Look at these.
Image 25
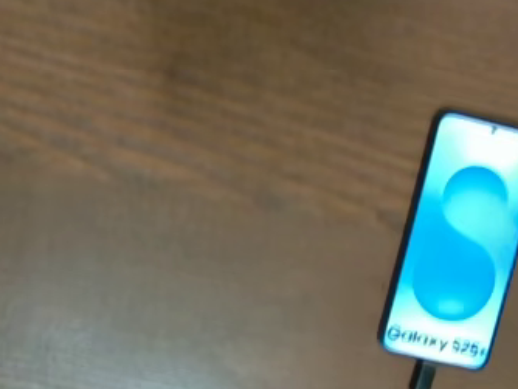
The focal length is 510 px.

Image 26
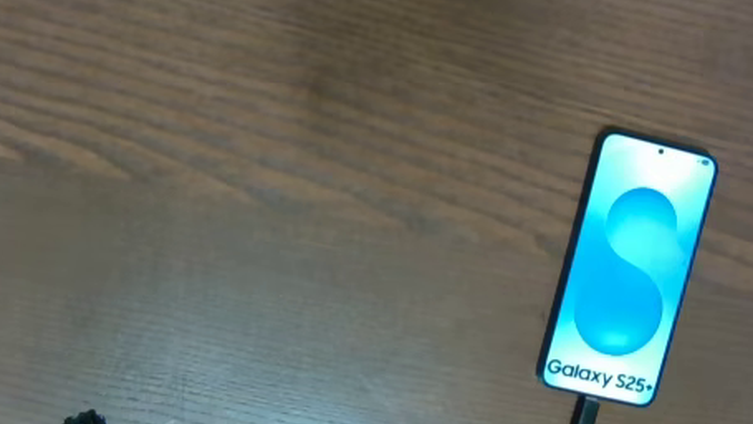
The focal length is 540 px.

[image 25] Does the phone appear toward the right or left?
Right.
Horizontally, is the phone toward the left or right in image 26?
Right.
